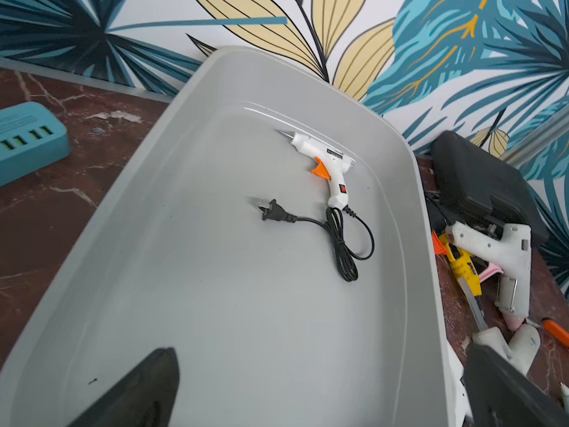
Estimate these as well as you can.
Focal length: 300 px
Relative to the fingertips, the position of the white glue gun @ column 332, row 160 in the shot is higher.
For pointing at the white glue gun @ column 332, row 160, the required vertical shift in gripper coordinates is down.
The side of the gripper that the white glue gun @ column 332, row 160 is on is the right.
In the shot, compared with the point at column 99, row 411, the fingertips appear higher.
